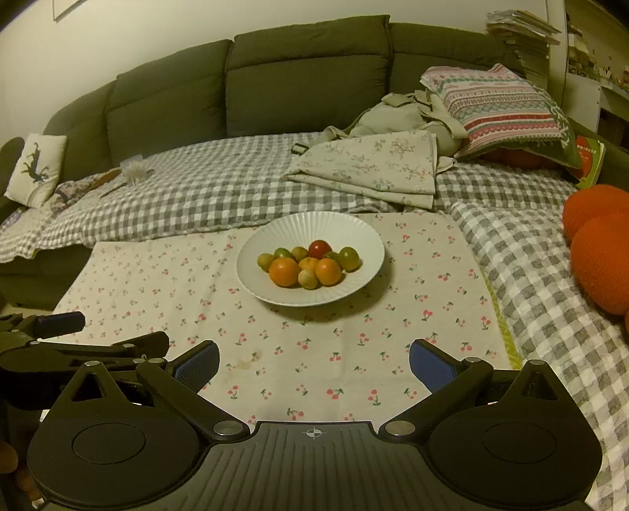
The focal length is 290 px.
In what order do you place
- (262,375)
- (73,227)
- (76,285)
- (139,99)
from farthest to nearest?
(139,99) > (73,227) > (76,285) > (262,375)

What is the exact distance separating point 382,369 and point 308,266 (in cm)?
17.2

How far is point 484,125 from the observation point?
50.2cm

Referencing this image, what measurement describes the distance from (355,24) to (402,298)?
962mm

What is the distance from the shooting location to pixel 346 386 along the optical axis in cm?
29.3

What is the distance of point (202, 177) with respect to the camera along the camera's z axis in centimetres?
61.4

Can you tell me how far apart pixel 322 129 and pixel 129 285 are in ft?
2.42

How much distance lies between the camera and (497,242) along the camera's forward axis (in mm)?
363

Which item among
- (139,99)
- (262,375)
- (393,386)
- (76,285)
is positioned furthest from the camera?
(139,99)

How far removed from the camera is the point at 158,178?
669 mm

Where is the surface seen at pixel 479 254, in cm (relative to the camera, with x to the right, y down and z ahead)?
(24.1, -2.6, 38.4)

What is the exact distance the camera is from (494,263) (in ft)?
1.16

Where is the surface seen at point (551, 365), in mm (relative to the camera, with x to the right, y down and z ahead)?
(246, 98, 222)

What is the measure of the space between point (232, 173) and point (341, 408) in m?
0.54

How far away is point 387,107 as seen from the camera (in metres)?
0.73

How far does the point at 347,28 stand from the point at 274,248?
2.825ft

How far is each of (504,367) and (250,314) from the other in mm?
323

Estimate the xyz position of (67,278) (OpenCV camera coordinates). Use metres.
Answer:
(-0.754, 0.020, 0.655)

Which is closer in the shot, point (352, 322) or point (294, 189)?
point (352, 322)

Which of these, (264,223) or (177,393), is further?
(264,223)

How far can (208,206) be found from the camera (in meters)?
0.55

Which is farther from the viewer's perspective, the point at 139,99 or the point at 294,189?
the point at 139,99

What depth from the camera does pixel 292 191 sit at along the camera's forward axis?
54.6cm
